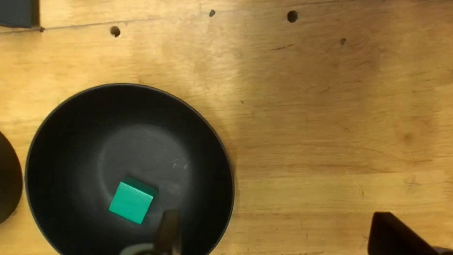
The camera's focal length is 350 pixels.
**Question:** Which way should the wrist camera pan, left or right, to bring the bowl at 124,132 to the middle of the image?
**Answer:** left

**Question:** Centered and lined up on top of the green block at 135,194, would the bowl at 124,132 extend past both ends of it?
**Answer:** yes

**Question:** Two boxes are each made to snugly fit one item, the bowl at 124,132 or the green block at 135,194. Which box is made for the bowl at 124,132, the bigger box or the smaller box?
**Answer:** the bigger box

